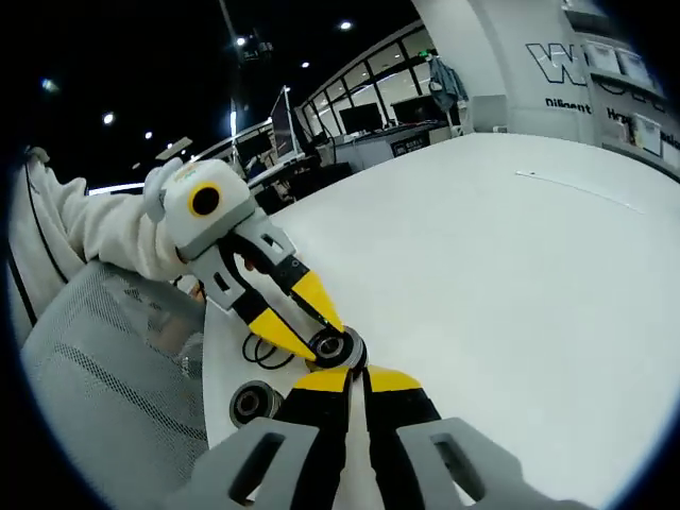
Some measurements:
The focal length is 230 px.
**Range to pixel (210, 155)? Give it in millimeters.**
Looks like 4610 mm.

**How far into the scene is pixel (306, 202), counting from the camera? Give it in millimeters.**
I'd say 563 mm.

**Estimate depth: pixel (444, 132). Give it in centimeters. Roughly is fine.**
Looks like 198 cm.

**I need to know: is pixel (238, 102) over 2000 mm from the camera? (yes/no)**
yes

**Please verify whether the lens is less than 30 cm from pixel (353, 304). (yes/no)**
yes

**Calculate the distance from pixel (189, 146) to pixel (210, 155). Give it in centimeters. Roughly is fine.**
Looks like 72 cm.

